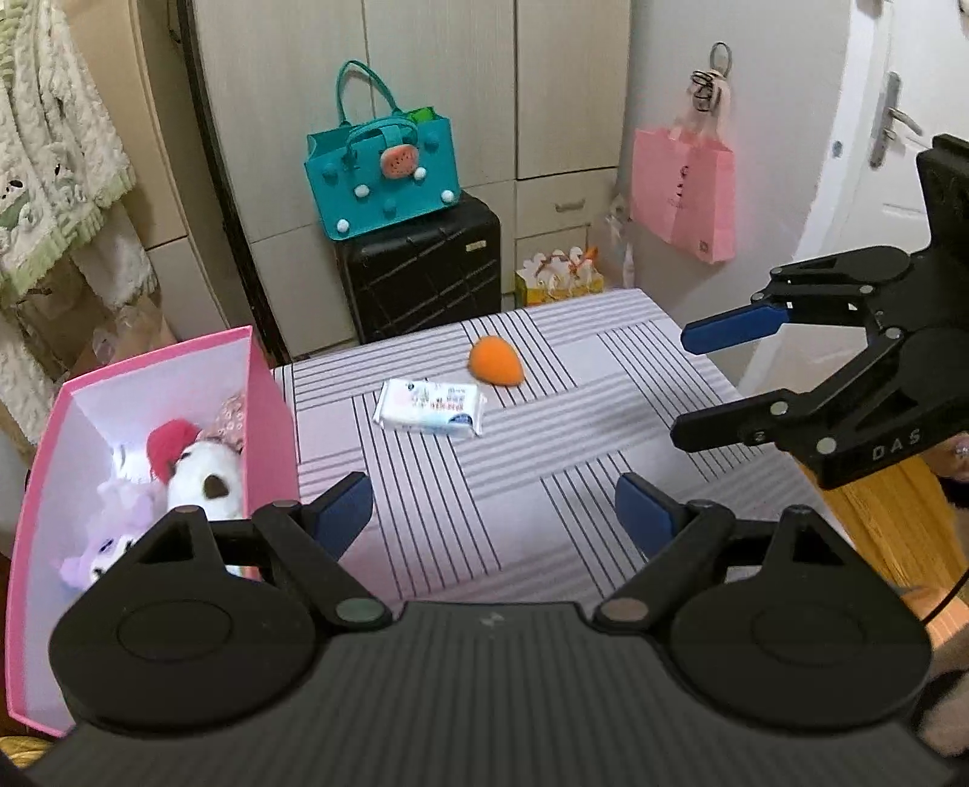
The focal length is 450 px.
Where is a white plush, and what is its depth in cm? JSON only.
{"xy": [206, 468], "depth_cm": 25.3}
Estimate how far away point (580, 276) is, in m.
1.267
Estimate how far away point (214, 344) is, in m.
0.301
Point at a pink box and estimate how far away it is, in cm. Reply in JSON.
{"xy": [106, 411], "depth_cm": 29.5}
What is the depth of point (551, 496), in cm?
33.1
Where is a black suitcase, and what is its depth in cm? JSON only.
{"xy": [425, 272], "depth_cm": 93.5}
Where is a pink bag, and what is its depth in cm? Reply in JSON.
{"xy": [684, 173], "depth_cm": 89.4}
